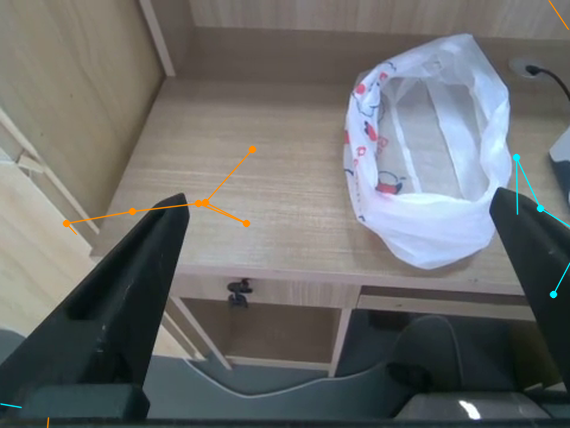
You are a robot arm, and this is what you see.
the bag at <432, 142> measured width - 8.1 in
